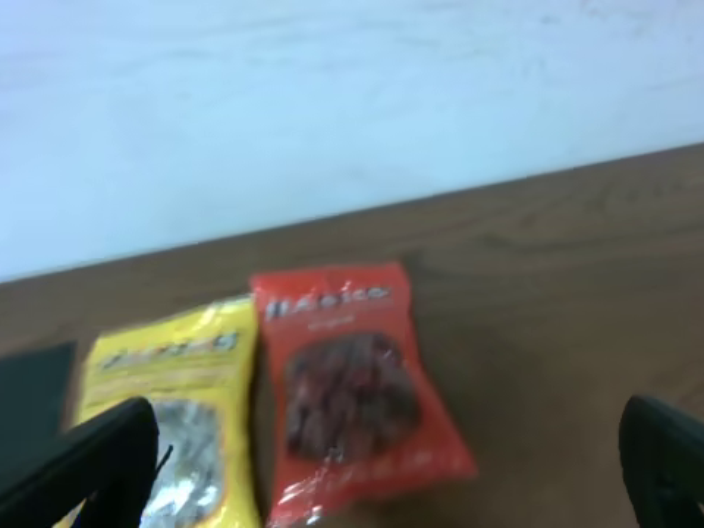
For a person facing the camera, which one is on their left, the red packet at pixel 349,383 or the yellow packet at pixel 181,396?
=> the red packet
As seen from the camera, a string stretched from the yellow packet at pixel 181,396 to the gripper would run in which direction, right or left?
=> right
